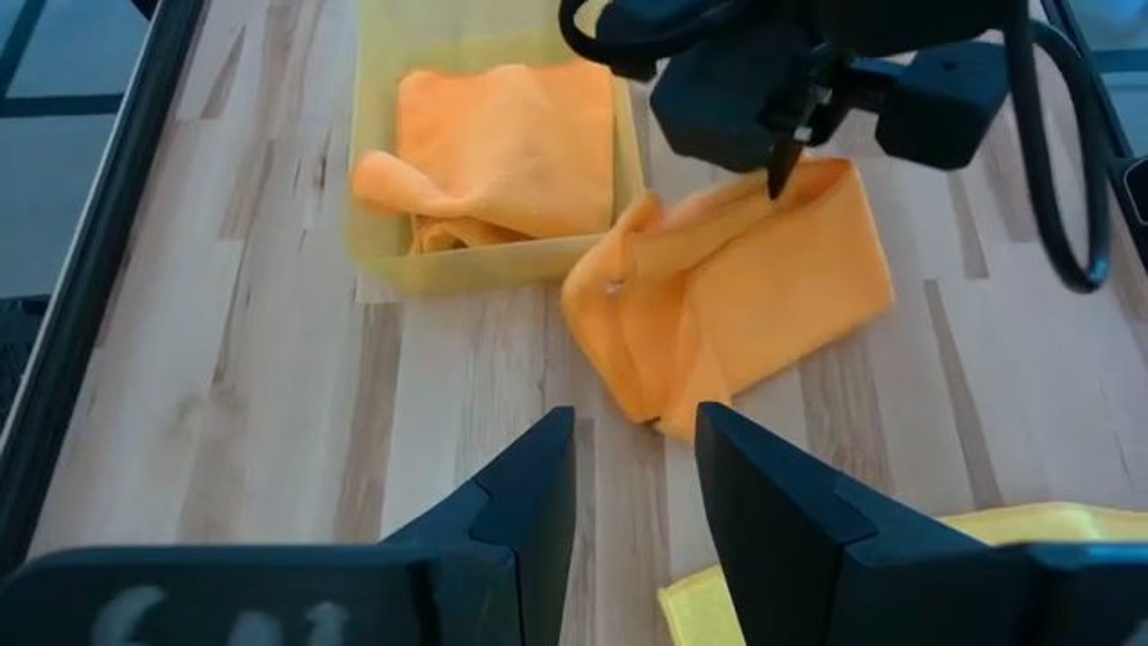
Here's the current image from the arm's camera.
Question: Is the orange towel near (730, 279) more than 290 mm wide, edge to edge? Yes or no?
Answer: no

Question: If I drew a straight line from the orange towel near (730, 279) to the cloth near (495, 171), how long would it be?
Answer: 160 mm

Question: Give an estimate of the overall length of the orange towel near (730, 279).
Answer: 188 mm

